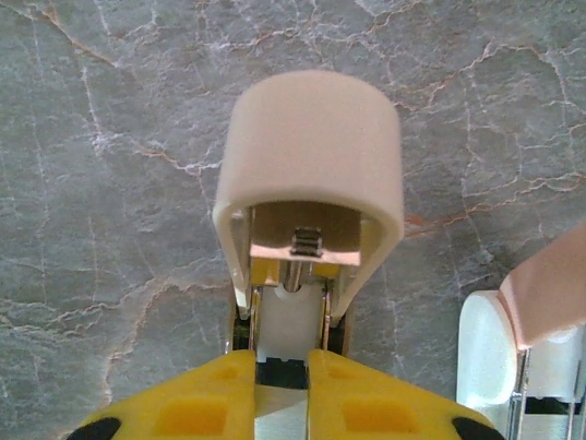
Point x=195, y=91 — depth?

about 0.110m

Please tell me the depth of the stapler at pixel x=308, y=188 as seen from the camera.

about 0.042m

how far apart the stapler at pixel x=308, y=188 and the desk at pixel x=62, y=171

about 0.094m

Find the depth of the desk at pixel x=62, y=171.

about 0.111m

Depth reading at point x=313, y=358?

about 0.085m

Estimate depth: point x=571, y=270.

about 0.075m

